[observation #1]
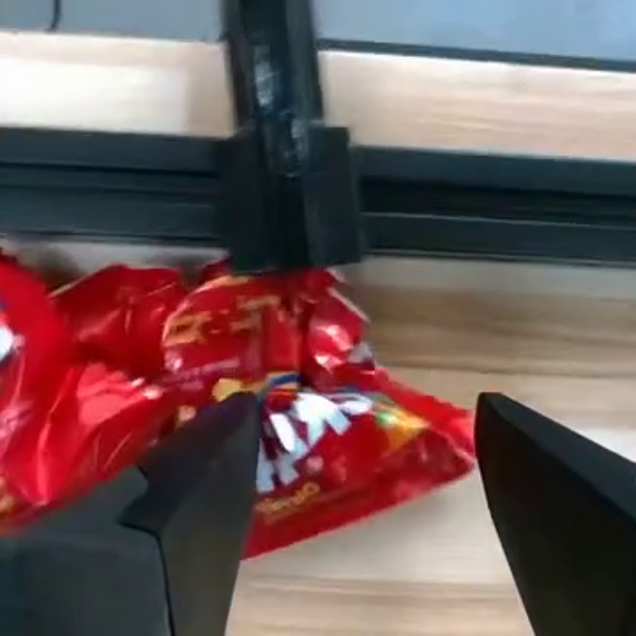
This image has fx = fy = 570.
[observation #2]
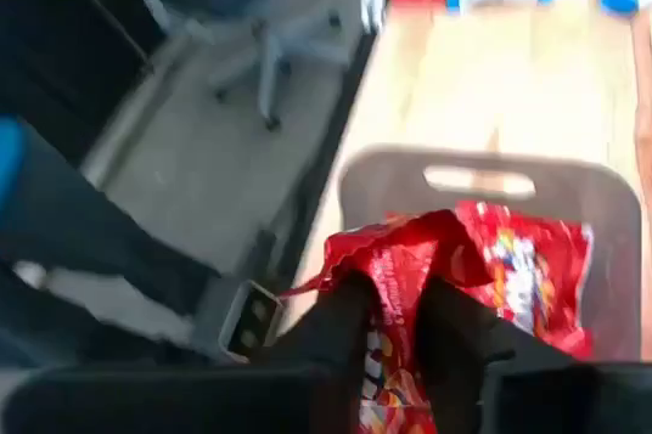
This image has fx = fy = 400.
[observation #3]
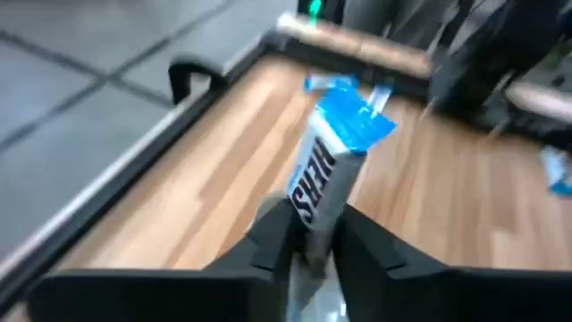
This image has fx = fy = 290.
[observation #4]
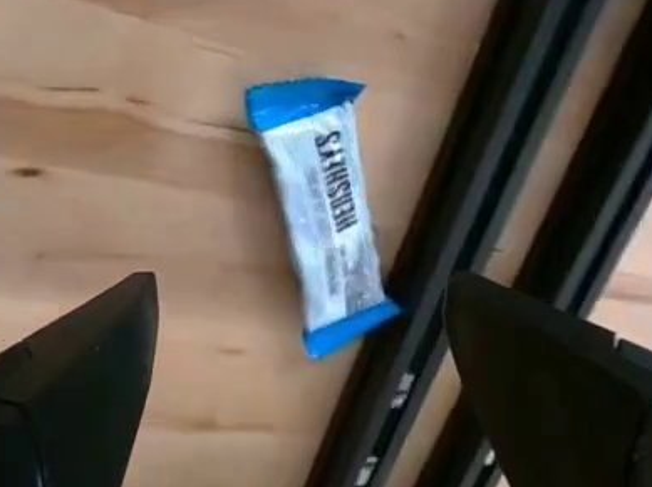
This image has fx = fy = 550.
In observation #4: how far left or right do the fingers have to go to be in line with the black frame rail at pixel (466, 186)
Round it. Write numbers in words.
right six centimetres
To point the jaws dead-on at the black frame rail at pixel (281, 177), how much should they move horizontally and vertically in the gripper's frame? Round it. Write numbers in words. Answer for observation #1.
left two centimetres, up five centimetres
